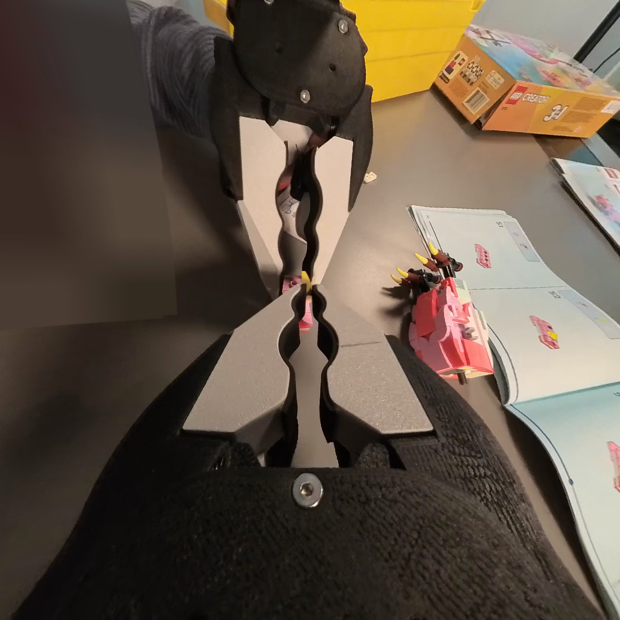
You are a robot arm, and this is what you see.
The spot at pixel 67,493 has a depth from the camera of 118 millimetres.
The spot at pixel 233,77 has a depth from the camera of 129 millimetres.
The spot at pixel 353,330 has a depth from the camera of 99 millimetres.
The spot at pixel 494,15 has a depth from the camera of 2115 millimetres.
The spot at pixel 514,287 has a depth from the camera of 235 millimetres.
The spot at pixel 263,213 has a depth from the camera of 147 millimetres.
